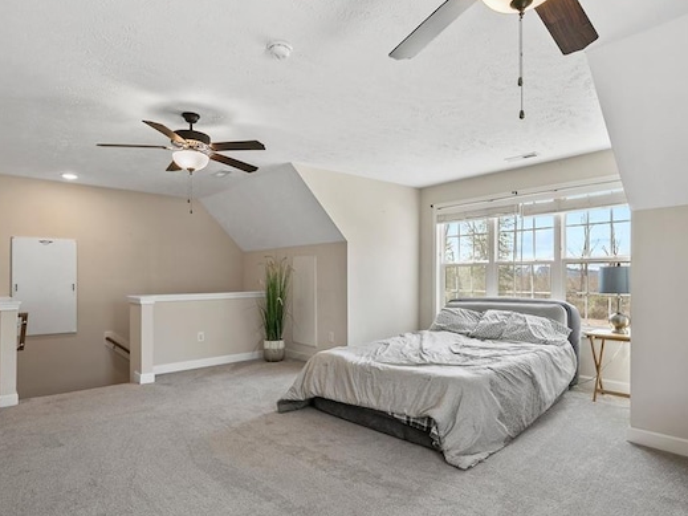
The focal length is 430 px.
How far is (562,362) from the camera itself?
383cm

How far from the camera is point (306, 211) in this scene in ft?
17.9

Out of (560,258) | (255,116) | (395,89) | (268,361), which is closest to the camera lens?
(395,89)

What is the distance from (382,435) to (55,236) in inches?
199

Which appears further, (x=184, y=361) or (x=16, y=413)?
(x=184, y=361)

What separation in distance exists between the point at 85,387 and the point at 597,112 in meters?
6.72

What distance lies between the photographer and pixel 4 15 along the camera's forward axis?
214cm

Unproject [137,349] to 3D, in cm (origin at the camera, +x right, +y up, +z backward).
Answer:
(-232, -103, -492)

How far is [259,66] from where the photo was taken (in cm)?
264

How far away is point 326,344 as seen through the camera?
18.7ft

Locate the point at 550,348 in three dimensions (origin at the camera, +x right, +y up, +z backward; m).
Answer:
(1.86, -0.81, -3.83)

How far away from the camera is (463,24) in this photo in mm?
2188

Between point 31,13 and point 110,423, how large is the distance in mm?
2857

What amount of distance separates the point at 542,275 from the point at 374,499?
3626 millimetres

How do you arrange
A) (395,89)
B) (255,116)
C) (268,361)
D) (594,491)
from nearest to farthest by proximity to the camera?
1. (594,491)
2. (395,89)
3. (255,116)
4. (268,361)

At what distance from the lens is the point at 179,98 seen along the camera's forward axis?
3.11 m

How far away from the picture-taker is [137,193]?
6.41m

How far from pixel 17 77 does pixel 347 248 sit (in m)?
3.52

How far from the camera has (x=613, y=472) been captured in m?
2.51

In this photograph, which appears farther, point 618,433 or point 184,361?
point 184,361

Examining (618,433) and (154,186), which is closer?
(618,433)

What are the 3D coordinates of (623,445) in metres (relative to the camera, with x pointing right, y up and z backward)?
(1.93, -1.29, -2.91)

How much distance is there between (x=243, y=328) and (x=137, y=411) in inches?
88.6
